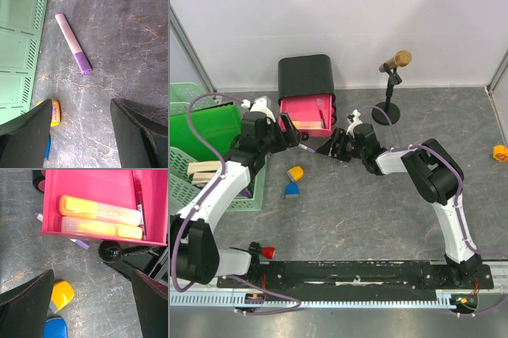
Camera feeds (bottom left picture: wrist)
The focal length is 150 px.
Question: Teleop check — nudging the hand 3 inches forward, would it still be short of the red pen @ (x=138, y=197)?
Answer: yes

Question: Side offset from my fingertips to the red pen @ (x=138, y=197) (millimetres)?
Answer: right: 70 millimetres

